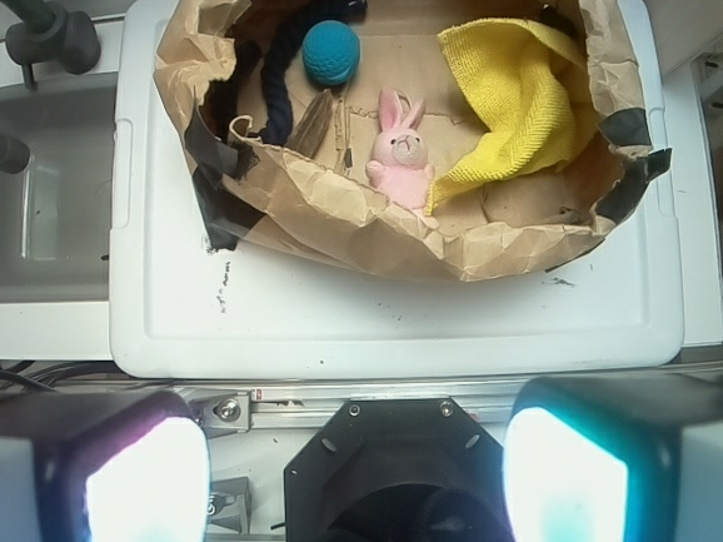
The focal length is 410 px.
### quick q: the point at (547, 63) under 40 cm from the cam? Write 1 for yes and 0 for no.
1

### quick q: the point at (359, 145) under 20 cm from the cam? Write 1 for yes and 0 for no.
0

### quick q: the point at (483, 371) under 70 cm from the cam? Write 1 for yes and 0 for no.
1

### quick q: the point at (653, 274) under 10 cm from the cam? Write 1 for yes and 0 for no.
0

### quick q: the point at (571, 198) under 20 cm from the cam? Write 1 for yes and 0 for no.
0

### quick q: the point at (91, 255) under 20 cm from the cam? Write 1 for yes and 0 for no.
0

